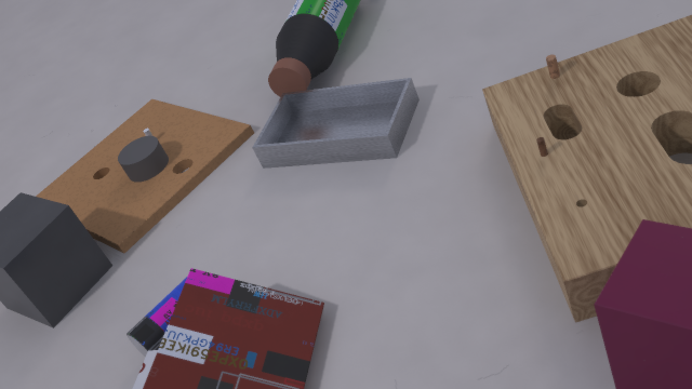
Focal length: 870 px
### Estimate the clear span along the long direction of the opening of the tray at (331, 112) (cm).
9.9

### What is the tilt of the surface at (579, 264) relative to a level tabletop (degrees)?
0

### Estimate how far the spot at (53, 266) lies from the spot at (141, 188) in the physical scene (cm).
10.4

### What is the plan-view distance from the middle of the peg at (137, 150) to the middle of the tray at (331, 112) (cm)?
15.5

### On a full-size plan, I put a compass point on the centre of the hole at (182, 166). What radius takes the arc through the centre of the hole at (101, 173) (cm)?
7.9

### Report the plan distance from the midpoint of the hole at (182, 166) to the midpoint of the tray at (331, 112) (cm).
12.3

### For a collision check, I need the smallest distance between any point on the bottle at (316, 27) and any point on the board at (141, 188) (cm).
3.1

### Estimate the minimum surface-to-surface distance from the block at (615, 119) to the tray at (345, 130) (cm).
6.2

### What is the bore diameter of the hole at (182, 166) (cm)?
1.7

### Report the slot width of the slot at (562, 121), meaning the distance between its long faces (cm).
1.7

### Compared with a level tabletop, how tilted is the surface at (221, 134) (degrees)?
0

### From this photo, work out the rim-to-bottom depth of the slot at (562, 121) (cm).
2.3

